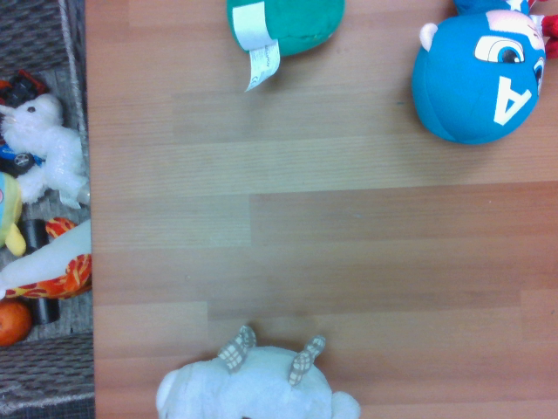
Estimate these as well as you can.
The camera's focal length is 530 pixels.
Q1. Point to a green plush.
A1. (x=289, y=17)

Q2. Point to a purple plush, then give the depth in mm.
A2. I don't see the purple plush anywhere in the frame.

Q3. At which pixel can you see a white plush, and how far away, in mm?
A3. (x=258, y=388), 349 mm

Q4. Along the viewing direction, how far away is the blue round plush, in mm? Use a full sentence.
A4. The camera sees the blue round plush at a depth of 355 mm.

Q5. Say how much deeper the spot at pixel (x=370, y=305) sits than the spot at pixel (x=454, y=35). (Unit: mm) Use a full sentence.
A5. The spot at pixel (x=370, y=305) is more remote from the camera than the spot at pixel (x=454, y=35) by 60 mm.

